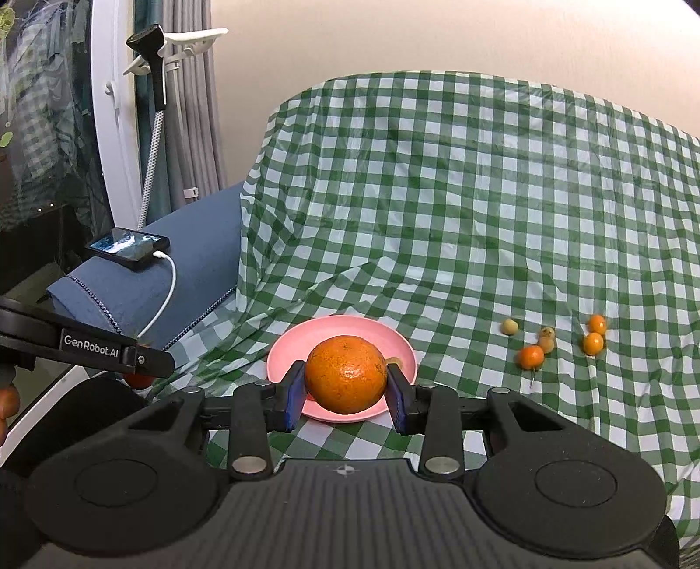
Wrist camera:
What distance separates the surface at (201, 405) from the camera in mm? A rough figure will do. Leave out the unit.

83

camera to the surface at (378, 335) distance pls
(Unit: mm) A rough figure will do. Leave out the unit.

495

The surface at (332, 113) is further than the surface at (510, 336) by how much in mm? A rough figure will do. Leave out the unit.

237

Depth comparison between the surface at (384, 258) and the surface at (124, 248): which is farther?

surface at (384, 258)

